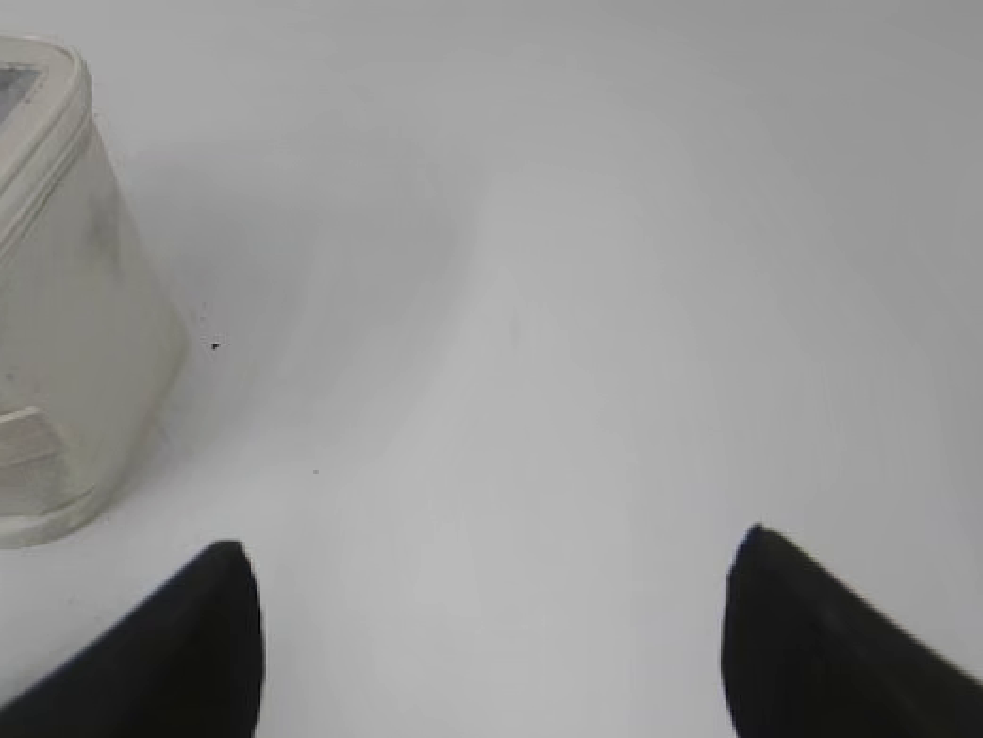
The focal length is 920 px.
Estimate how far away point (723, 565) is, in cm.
35.9
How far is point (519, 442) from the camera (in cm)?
39.5
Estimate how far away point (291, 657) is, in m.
0.339
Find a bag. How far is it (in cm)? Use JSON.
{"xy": [12, 321], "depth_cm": 29.6}
